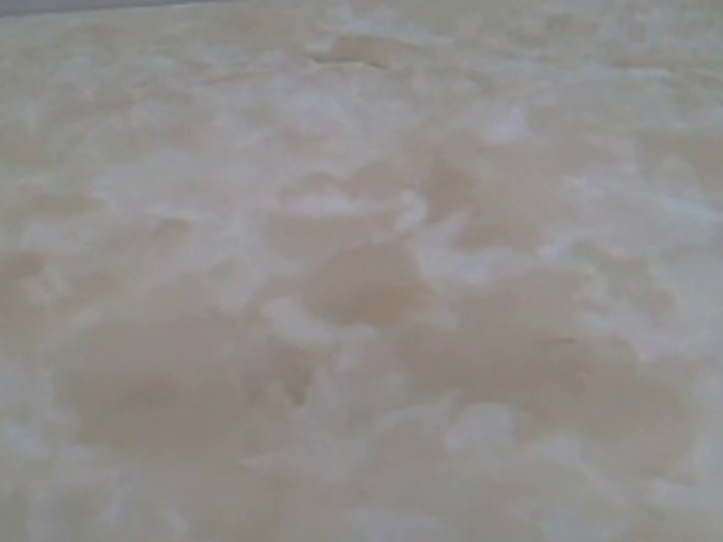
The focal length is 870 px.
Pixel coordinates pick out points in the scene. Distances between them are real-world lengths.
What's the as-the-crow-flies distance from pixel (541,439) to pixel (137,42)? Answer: Approximately 9.8 in.
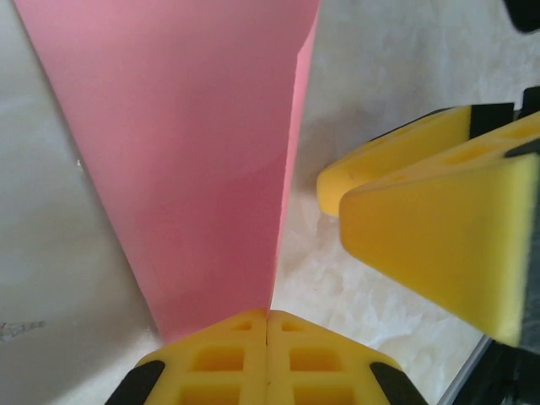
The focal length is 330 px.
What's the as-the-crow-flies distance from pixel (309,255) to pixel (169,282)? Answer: Approximately 2.5 in.
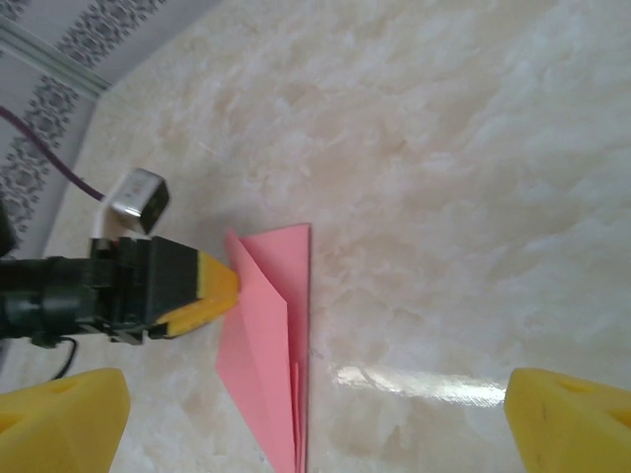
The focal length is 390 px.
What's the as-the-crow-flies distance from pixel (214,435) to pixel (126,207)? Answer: Approximately 7.1 in.
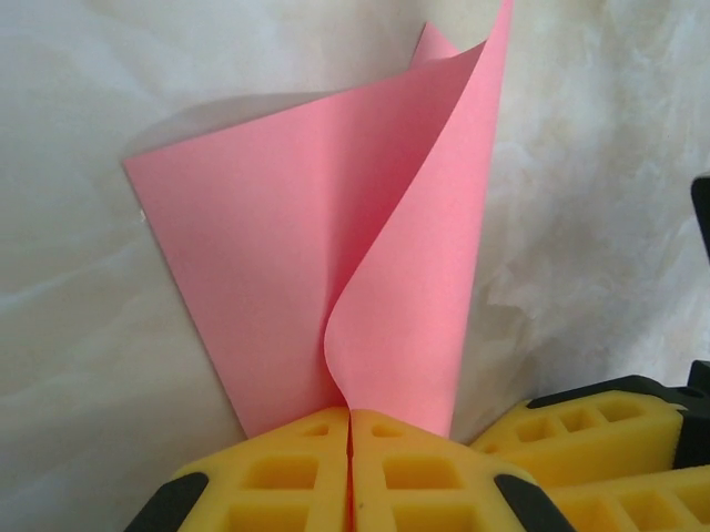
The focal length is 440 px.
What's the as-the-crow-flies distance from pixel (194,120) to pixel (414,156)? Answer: Approximately 1.8 in.
